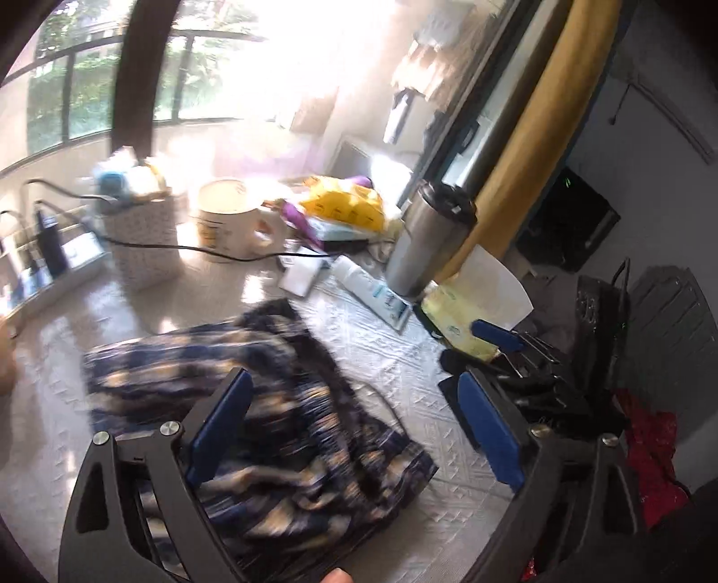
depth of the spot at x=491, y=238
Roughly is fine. Looks like 27 in.
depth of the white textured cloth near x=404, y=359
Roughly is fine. Looks like 14 in.
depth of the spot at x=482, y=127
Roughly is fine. Looks like 25 in.
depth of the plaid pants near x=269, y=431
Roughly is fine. Looks like 8 in.
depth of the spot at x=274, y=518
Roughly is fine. Looks like 6 in.
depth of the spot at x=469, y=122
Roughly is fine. Looks like 26 in.
